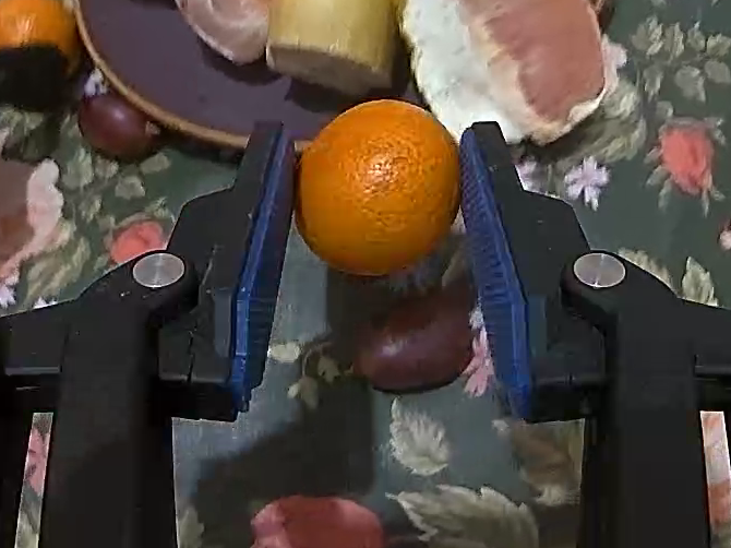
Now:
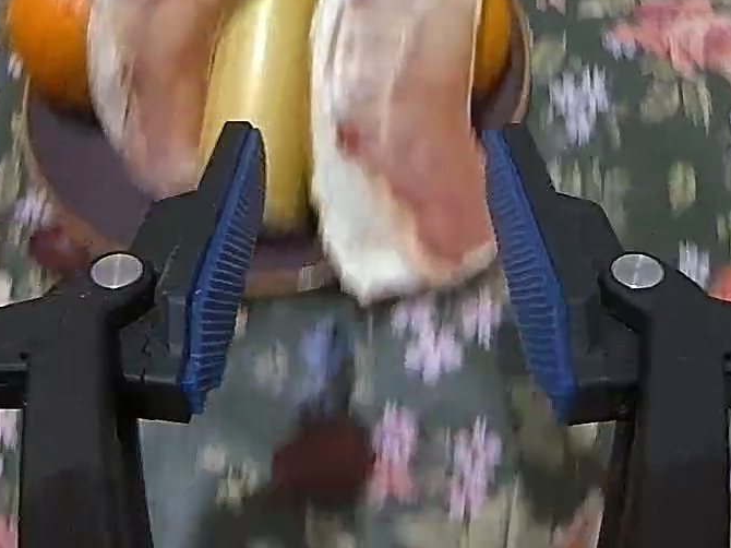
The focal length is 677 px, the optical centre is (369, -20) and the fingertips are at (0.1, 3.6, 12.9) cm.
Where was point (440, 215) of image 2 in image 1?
[542, 61]
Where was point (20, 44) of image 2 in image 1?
out of view
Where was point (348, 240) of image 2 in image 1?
[442, 89]
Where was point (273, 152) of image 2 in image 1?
out of view
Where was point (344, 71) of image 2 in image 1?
out of view
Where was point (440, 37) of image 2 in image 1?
out of view
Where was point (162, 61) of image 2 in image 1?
out of view
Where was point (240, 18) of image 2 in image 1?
out of view
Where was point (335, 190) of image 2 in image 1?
[428, 31]
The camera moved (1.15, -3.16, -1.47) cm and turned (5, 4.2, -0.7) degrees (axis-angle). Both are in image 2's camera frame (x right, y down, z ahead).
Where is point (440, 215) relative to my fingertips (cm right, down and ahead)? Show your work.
In image 1: (542, 61)
Lens distortion: too large to triangulate
Depth ≈ 17.7 cm
Right of the camera ≈ 1.9 cm
Down from the camera ≈ 6.4 cm
Offset = (right, down, depth) - fingertips = (1.9, 6.4, 17.7) - (0.1, 3.6, 12.9) = (1.8, 2.8, 4.8) cm
Between the fingers? no
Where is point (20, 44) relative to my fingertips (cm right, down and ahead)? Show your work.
In image 1: out of view, so can't triangulate
Depth ≈ 22.5 cm
Right of the camera ≈ -12.9 cm
Down from the camera ≈ 2.3 cm
Offset = (right, down, depth) - fingertips = (-12.9, 2.3, 22.5) - (0.1, 3.6, 12.9) = (-13.0, -1.3, 9.6) cm
Between the fingers? no
